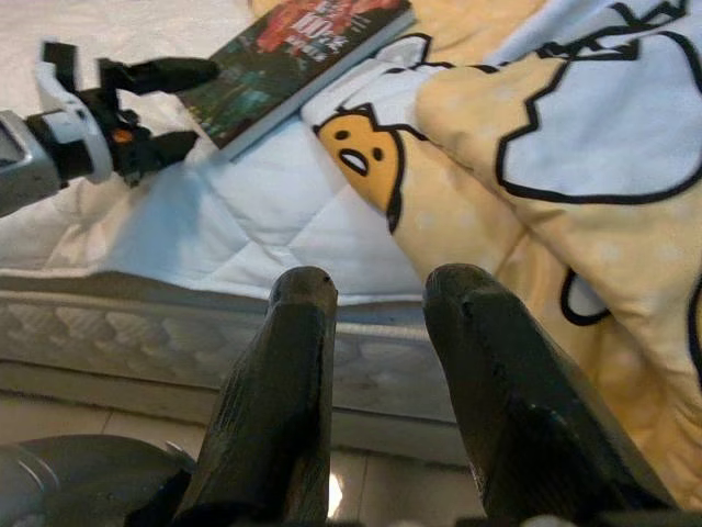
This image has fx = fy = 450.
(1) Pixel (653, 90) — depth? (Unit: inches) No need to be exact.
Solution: The camera is 9 in from pixel (653, 90).
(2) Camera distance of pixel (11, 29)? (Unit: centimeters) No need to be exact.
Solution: About 61 cm.
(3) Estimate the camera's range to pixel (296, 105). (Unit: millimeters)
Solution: Around 358 mm.
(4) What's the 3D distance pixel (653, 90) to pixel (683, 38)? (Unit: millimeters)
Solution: About 34 mm apart.
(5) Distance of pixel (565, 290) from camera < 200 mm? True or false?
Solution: false
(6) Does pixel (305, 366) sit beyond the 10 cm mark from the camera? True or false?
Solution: false
